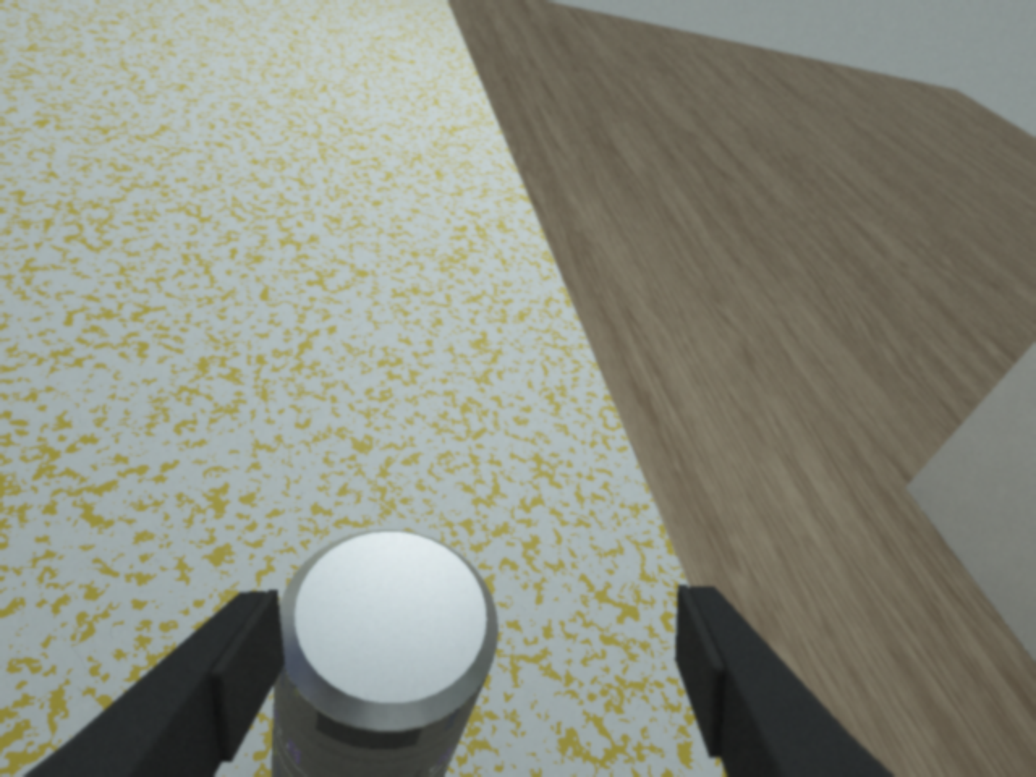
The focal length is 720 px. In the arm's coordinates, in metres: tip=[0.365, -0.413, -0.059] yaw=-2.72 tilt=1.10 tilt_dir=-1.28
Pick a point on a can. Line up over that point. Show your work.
Can: at (381, 658)
Spot straight below the gripper: (455, 684)
Gap right in the picture ≈ -0.017 m
Gap up in the picture ≈ 0.003 m
Picture right, in the arm's axes = (cos(yaw), sin(yaw)) = (cos(-2.72), sin(-2.72)) = (-0.912, -0.409)
Picture up, in the arm's axes = (-sin(yaw), cos(yaw)) = (0.409, -0.912)
Move = gap right · picture right + gap up · picture up = -0.017 · (-0.912, -0.409) + 0.003 · (0.409, -0.912) = (0.017, 0.004) m
New position = tip + move = (0.365, -0.413) + (0.017, 0.004) = (0.382, -0.409) m
Distance to move = √(0.017² + 0.004²) = 0.017 m
Lined up before the move (within 0.02 m)? 0.017 < 0.02, so yes
